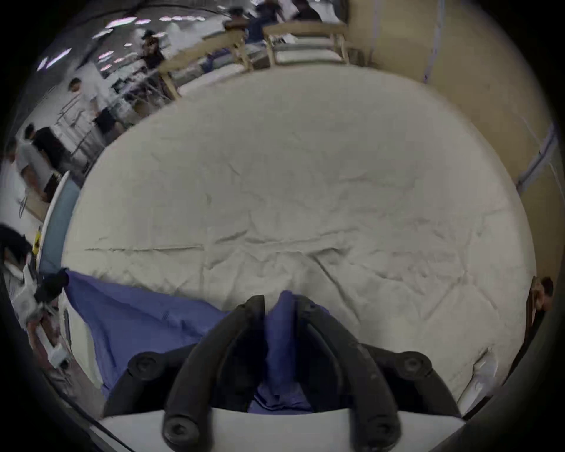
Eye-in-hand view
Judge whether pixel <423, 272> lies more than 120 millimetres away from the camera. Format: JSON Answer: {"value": true}
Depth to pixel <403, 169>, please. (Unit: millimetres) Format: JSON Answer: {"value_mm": 246}
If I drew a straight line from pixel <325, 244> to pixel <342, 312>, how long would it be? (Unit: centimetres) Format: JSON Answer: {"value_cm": 8.8}
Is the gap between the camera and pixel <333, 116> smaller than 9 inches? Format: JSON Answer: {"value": false}
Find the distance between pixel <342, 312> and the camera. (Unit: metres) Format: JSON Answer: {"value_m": 0.175}
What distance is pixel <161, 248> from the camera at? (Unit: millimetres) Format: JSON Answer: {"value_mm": 236}
